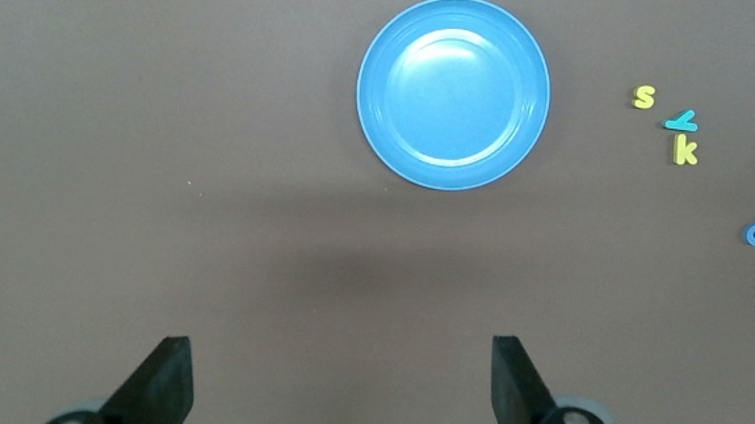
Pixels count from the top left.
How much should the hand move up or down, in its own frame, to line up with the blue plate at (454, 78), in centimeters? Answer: up: 11.0
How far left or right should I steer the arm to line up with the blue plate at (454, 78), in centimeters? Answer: right: 9.3
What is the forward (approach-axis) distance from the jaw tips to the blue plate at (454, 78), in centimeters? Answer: 38.0
